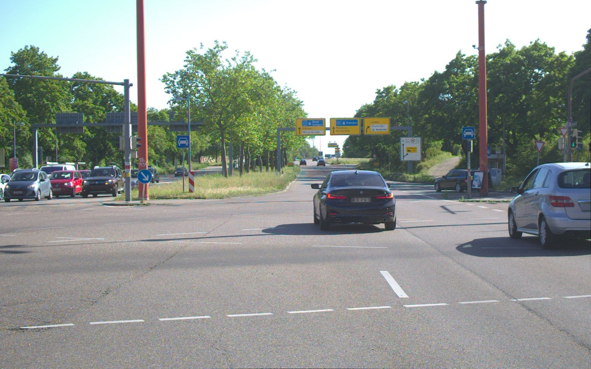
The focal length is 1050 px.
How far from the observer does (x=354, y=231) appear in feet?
82.1

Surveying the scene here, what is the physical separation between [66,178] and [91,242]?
36724mm

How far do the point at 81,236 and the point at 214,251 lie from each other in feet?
16.3

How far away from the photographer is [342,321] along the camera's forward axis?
35.5 ft

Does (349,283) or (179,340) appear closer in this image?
(179,340)

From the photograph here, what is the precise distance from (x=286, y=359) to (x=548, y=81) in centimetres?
6646

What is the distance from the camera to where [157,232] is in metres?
24.6

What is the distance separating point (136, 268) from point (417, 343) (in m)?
7.39

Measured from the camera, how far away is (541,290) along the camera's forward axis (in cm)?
1349

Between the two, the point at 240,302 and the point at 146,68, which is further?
the point at 146,68

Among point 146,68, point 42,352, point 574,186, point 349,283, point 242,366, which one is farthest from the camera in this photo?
point 146,68

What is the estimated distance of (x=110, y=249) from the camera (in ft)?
63.9

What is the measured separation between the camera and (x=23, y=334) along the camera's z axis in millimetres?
9900

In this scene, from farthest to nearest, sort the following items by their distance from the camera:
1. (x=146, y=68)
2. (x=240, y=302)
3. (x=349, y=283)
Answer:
(x=146, y=68)
(x=349, y=283)
(x=240, y=302)

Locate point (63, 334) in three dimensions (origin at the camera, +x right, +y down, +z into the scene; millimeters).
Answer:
(-2144, 1423, 9841)

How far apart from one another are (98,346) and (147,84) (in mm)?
39359

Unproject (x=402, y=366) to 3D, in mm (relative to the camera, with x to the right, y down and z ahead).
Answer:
(855, 1450, 8276)

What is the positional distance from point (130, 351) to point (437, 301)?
447 centimetres

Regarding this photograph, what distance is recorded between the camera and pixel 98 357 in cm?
873

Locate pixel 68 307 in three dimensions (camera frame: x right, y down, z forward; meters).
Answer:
(-2.50, 1.41, 11.75)

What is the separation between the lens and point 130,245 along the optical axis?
20.2 metres

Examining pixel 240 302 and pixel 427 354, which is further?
pixel 240 302

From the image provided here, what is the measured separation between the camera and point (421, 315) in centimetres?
1119
